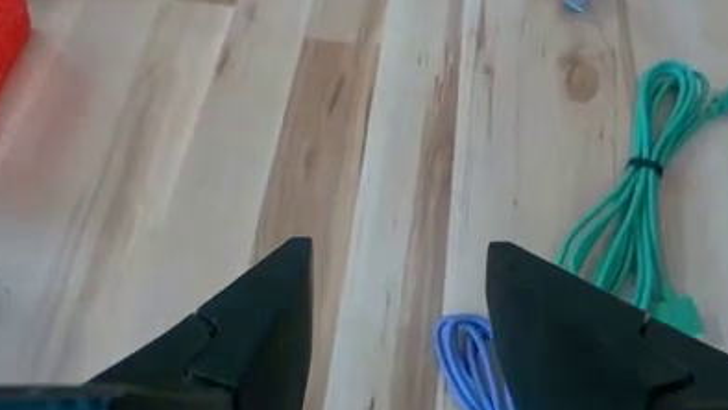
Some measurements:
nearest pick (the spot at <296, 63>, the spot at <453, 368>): the spot at <453, 368>
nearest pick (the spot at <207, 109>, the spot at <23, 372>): the spot at <23, 372>
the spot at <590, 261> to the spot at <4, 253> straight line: 26.6 cm
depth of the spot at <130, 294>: 26.2 cm
